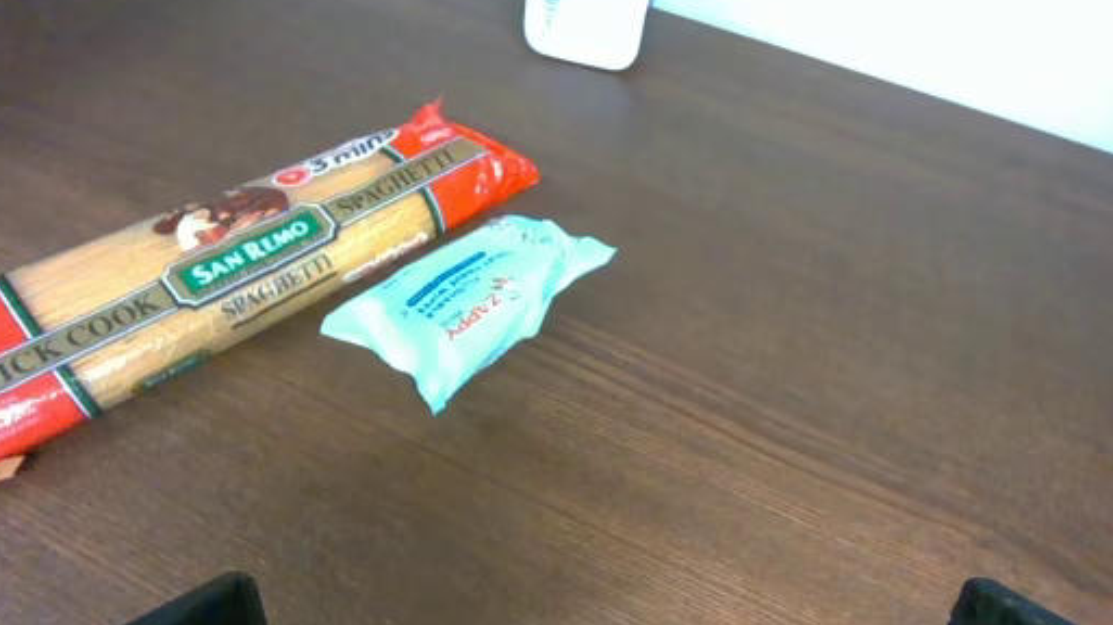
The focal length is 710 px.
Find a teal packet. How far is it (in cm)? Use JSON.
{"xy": [461, 304], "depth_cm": 32.5}
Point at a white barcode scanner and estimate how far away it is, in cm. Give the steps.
Pixel: (576, 14)
Opposite edges: (525, 5), (643, 20)
Size in pixels = √((643 − 525)² + (20 − 5)²) = 119 px
Actual size ≈ 9.0 cm
Distance from the camera = focal length × actual size ÷ size in pixels = 710 × 9.0 ÷ 119 = 53.7 cm
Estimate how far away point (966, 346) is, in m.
0.40
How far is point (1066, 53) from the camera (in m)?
0.55
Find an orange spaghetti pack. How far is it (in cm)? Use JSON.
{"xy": [64, 335], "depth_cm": 29.0}
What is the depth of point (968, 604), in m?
0.09
